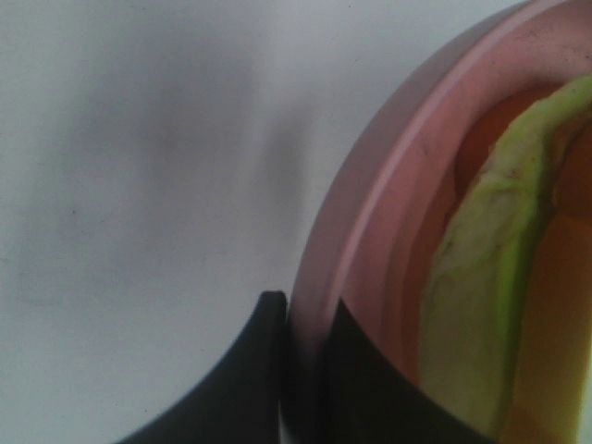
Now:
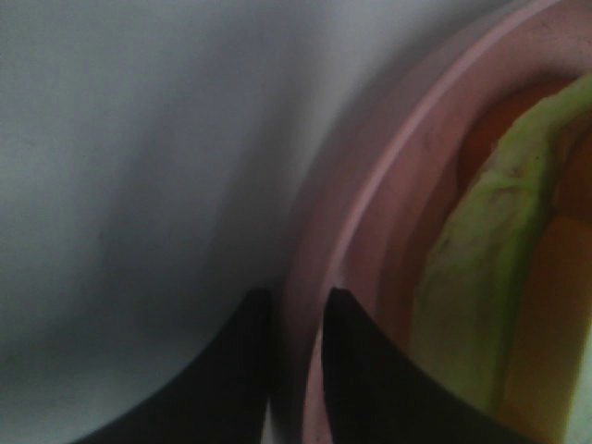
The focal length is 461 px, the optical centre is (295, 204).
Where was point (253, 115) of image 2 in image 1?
[158, 157]
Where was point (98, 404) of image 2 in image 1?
[65, 310]
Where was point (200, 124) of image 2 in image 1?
[127, 161]
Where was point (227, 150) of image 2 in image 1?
[142, 175]
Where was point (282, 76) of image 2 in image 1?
[175, 138]
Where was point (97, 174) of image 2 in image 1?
[72, 184]
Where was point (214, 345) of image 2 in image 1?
on the gripper
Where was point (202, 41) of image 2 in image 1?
[129, 120]
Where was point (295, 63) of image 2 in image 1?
[182, 131]
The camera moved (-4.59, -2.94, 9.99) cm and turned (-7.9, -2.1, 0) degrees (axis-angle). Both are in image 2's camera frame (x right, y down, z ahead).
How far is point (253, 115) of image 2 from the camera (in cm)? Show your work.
In image 1: (158, 157)
Lens distortion: small
Corrected for the turn = (158, 157) rotated by (7.9, 2.1, 0) degrees = (173, 92)
Parallax in x = 173 - 253 = -80 px
Pixels from centre = 173 - 295 = -122 px
Depth = (focal length * move right - pixels from centre * move ahead) / parallax = (461 * (-4.59) - (-122) * 9.99) / (-80) = (-2115.99 - (-1218.78)) / (-80) = -897.21 / (-80) = 11.2 cm
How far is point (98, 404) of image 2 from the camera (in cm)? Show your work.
In image 1: (65, 310)
Lens distortion: small
Corrected for the turn = (65, 310) rotated by (7.9, 2.1, 0) degrees = (90, 243)
Parallax in y = 243 - 404 = -161 px
Pixels from centre = 243 - 204 = 39 px
Depth = (focal length * move down - pixels from centre * move ahead) / parallax = (461 * (-2.94) - 39 * 9.99) / (-161) = (-1355.34 - 389.61) / (-161) = -1744.95 / (-161) = 10.8 cm
